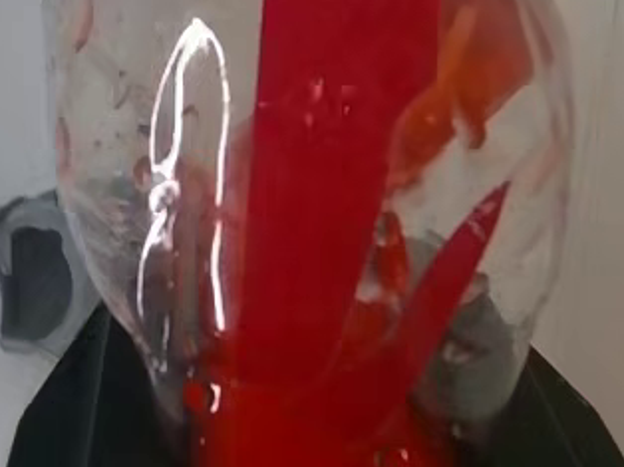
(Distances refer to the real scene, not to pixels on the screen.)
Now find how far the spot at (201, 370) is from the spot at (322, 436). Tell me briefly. Around 0.4 inches.
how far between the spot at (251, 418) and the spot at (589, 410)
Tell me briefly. It comes to 1.2 inches.
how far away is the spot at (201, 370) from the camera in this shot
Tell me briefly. Close to 2.5 inches.
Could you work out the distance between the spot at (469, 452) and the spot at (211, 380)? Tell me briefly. 0.9 inches
